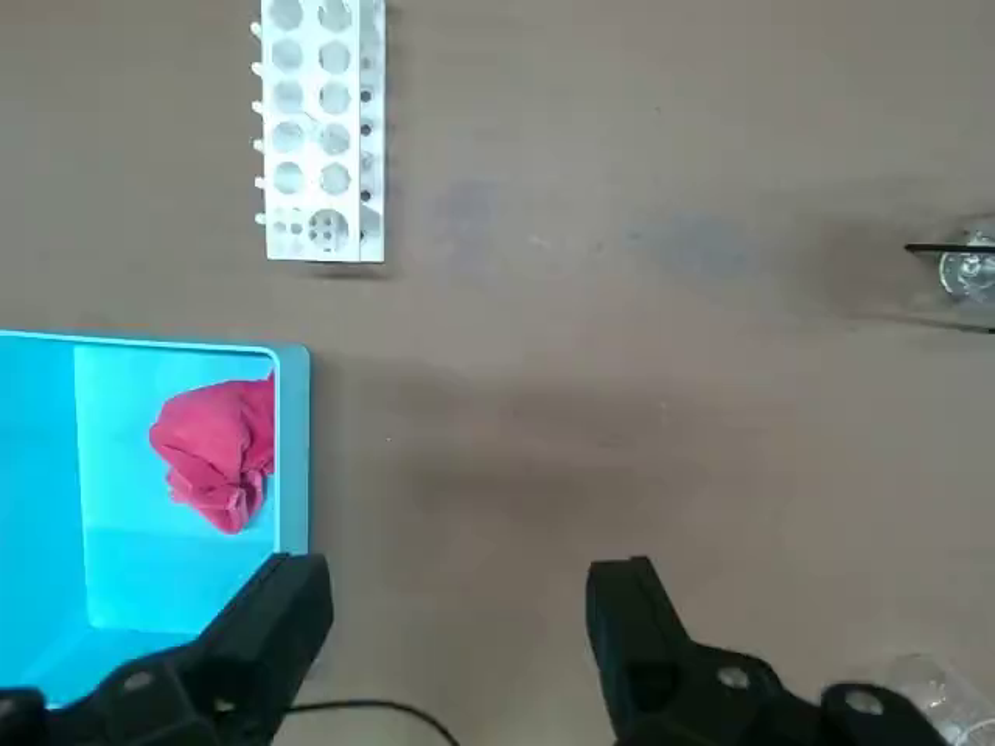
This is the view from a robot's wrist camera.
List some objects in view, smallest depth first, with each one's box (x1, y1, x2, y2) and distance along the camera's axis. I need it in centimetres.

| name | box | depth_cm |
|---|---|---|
| red cloth | [149, 373, 275, 533] | 52.1 |
| blue plastic bin | [0, 331, 309, 706] | 59.4 |
| clear glass | [878, 654, 995, 746] | 61.3 |

